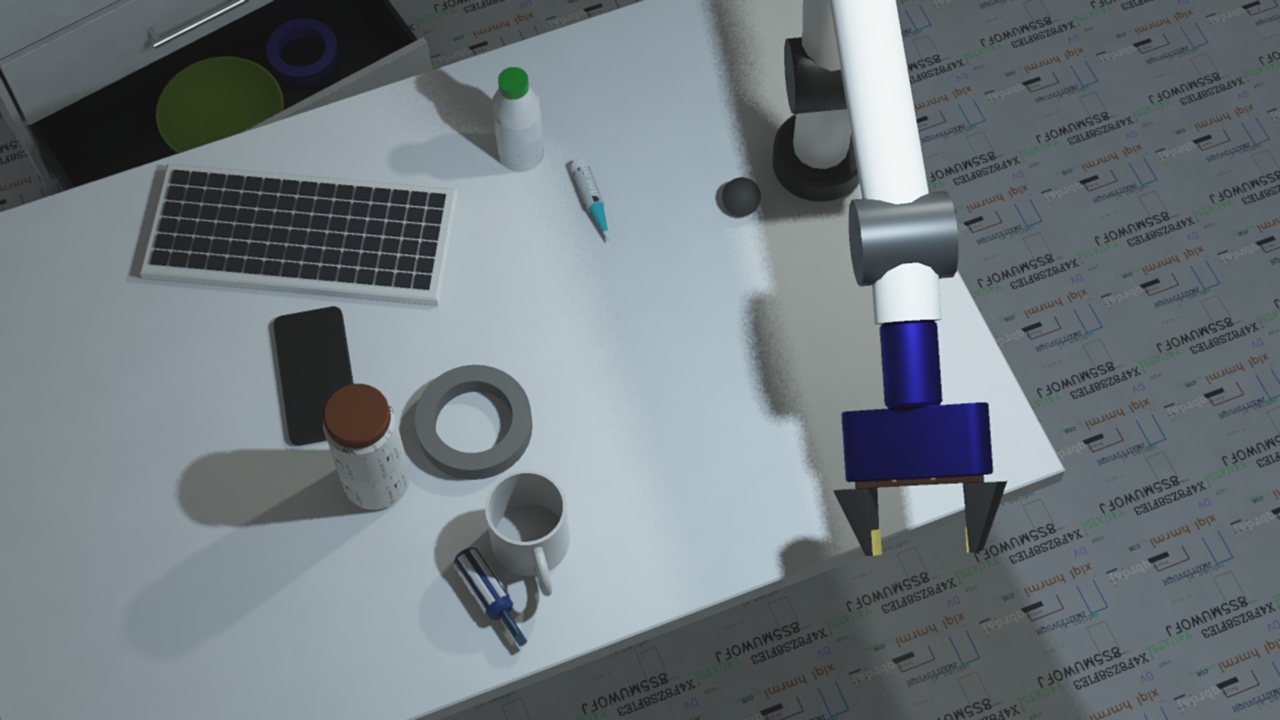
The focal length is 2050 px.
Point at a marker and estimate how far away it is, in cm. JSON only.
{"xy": [590, 193], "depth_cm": 207.9}
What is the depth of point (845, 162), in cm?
207.4
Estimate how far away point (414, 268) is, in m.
2.047
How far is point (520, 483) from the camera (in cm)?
189.5
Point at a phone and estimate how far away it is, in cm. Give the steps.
Pixel: (311, 368)
Endpoints: (281, 380), (351, 370)
Size in pixels = sqrt((351 - 281)^2 + (380 - 370)^2) = 71 px
Actual size: about 6.9 cm
Depth = focal length * actual size / size in pixels = 2050 * 6.9 / 71 = 199.2 cm
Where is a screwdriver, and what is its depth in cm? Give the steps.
Pixel: (487, 589)
Endpoints: (461, 551), (523, 644)
Size in pixels = sqrt((523 - 461)^2 + (644 - 551)^2) = 112 px
Actual size: about 10.5 cm
Depth = focal length * actual size / size in pixels = 2050 * 10.5 / 112 = 192.2 cm
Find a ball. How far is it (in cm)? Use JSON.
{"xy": [741, 196], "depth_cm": 205.4}
